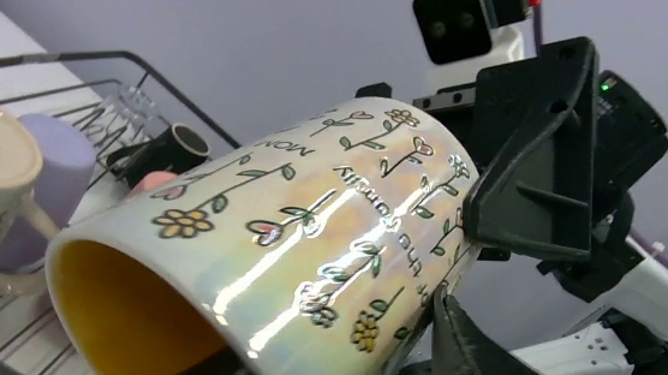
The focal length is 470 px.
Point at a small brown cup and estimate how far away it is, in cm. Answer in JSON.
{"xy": [180, 146], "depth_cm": 51.3}
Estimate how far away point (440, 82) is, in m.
0.29
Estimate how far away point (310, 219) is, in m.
0.11
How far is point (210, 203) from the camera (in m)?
0.10
